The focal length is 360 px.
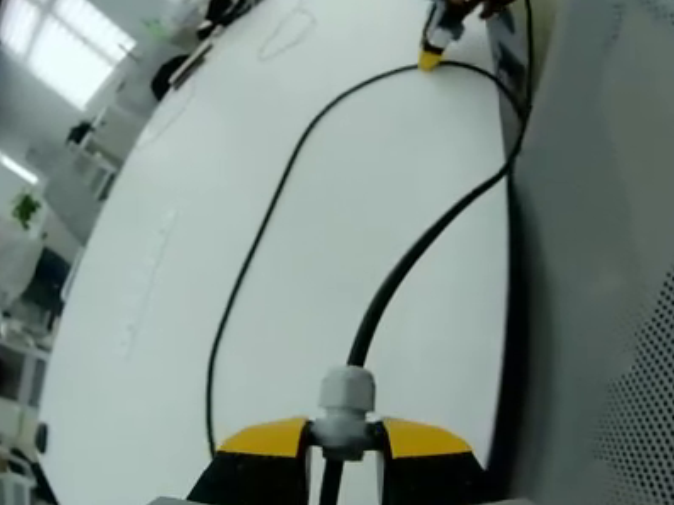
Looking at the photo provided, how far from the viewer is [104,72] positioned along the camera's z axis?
2.766 m

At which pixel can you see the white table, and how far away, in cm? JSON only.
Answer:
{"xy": [353, 187], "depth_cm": 40.8}

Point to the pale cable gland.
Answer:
(347, 402)

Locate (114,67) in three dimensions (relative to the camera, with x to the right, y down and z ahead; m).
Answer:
(-2.209, -1.840, 2.717)

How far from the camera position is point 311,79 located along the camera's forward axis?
1.924 ft

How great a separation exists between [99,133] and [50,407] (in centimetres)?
281.7

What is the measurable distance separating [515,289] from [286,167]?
0.352m

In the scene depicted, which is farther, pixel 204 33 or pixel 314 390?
pixel 204 33

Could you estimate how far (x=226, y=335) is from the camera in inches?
16.39

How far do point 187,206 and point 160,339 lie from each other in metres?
0.252

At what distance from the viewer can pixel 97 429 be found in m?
0.512

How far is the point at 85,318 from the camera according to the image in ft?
2.405

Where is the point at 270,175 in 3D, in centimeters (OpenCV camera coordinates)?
(-9.7, -11.2, 51.2)

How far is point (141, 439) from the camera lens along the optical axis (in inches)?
16.84

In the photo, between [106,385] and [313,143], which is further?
[106,385]

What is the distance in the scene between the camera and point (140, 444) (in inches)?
16.79

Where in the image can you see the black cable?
(364, 329)

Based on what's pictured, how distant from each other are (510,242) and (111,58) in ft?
12.466

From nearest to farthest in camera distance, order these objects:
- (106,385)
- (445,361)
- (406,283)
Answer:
(445,361), (406,283), (106,385)

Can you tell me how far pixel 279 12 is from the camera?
93.2cm
